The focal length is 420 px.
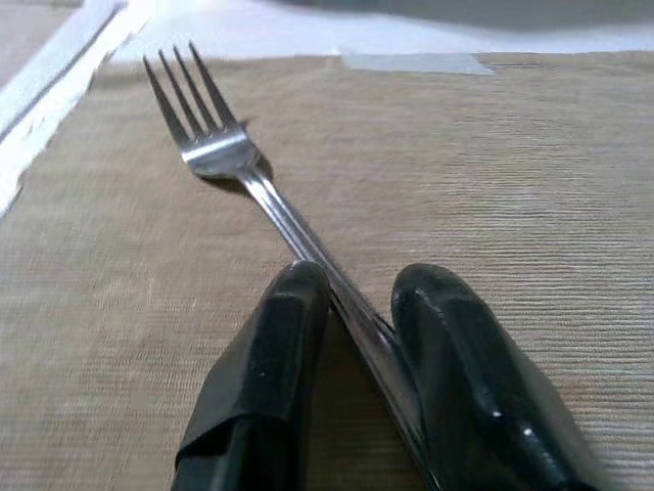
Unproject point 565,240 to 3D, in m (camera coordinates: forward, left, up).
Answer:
(0.122, -0.069, 0.001)

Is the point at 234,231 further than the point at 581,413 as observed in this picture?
Yes

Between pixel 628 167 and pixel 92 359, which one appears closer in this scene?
pixel 92 359

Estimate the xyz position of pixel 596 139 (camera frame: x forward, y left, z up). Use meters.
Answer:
(0.154, -0.099, 0.039)

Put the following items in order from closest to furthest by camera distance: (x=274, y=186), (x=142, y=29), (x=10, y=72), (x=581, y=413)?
(x=581, y=413)
(x=274, y=186)
(x=10, y=72)
(x=142, y=29)

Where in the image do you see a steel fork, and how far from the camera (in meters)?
(220, 149), 0.151 meters

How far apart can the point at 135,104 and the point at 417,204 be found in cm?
13.7

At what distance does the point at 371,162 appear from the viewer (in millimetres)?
149

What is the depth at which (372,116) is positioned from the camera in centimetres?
17.0

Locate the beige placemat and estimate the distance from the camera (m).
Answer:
[510,206], 0.132 m

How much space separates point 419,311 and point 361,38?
189 mm

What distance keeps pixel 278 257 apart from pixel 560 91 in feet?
0.478

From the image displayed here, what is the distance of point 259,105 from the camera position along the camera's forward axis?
178 millimetres

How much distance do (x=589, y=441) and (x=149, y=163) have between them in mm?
159

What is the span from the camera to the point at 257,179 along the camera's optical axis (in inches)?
5.60

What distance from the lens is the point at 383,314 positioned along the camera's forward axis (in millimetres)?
110

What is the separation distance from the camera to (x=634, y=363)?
3.80 inches

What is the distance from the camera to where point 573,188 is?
0.136m

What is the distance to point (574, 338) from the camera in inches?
3.98
